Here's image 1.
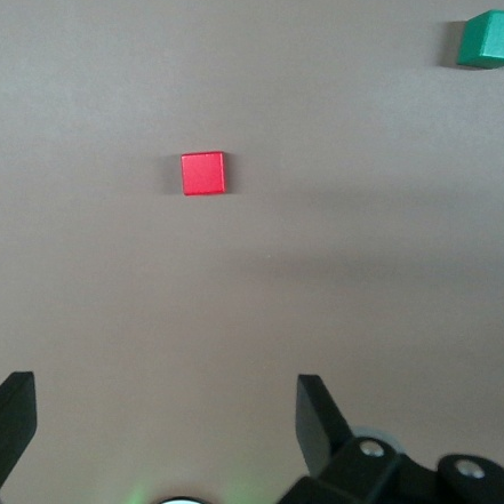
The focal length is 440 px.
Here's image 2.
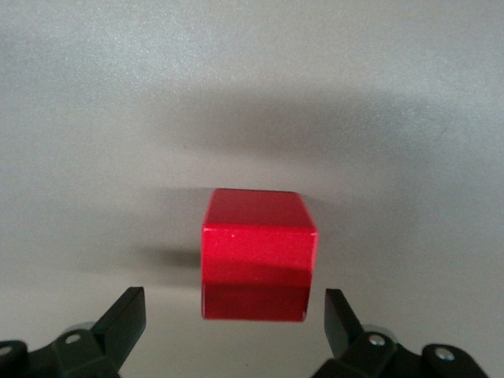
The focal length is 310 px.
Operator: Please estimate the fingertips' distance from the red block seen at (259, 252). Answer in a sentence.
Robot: The fingertips are 52 millimetres from the red block seen at (259, 252).
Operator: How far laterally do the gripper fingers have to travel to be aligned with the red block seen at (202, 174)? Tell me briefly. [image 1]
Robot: Probably 20 millimetres to the right.
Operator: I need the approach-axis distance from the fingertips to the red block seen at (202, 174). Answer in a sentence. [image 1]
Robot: It's 376 millimetres.
